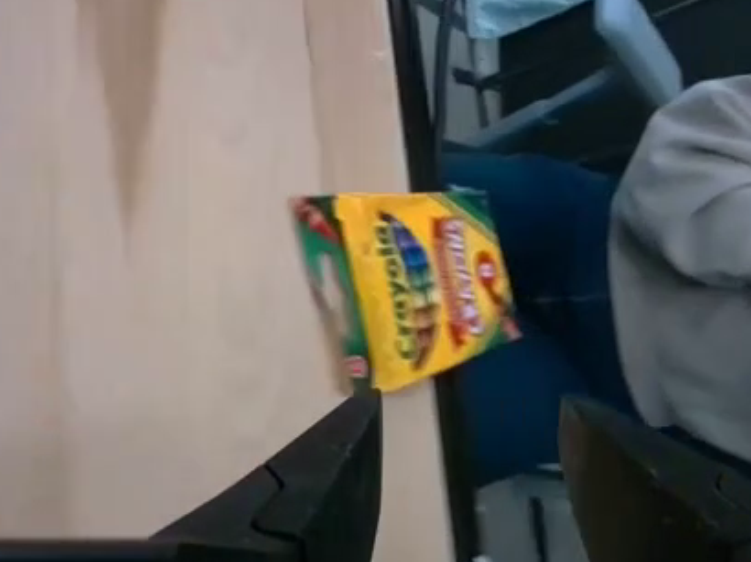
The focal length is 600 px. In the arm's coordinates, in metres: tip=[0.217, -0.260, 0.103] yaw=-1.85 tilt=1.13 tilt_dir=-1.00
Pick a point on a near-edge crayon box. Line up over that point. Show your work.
Near-edge crayon box: pixel (411, 288)
Going straight down, the gripper lands at: (196, 468)
Error right in the picture ≈ 0.065 m
Error up in the picture ≈ 0.072 m
Picture right, in the arm's axes = (cos(yaw), sin(yaw)) = (cos(-1.85), sin(-1.85)) = (-0.276, -0.961)
Picture up, in the arm's axes = (-sin(yaw), cos(yaw)) = (0.961, -0.276)
Move = error right × picture right + error up × picture up = 0.065 × (-0.276, -0.961) + 0.072 × (0.961, -0.276) = (0.051, -0.082) m
New position = tip + move = (0.217, -0.260) + (0.051, -0.082) = (0.268, -0.342) m
Length of the move = √(0.051² + (-0.082)²) = 0.097 m
Lined up before moving (within 0.02 m)? 0.097 ≥ 0.02, so no
